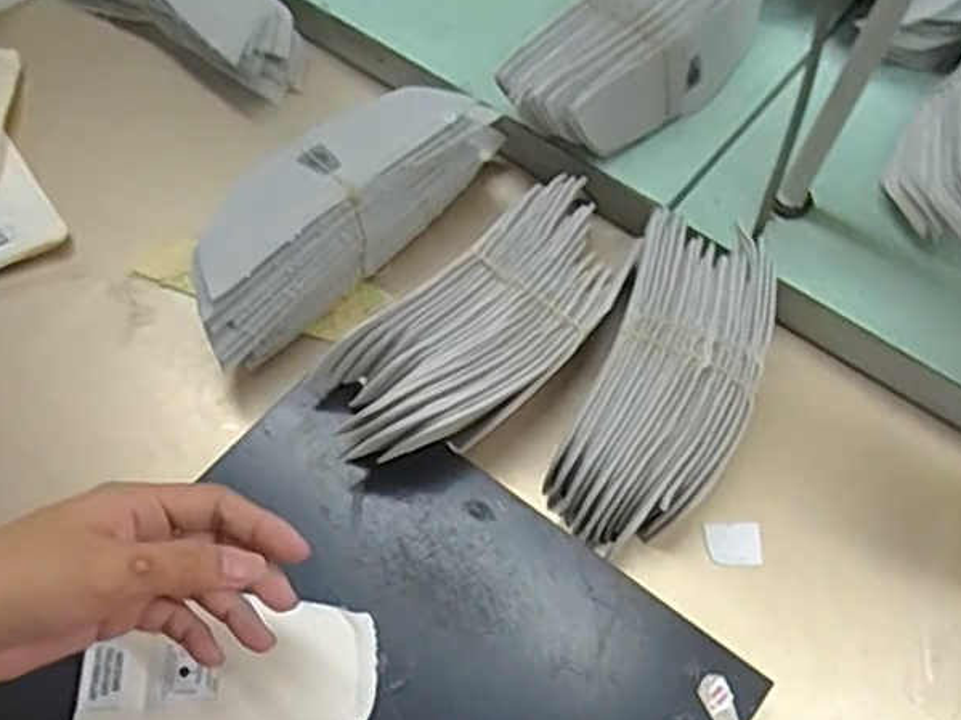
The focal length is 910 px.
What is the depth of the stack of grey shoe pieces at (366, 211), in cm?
54.5
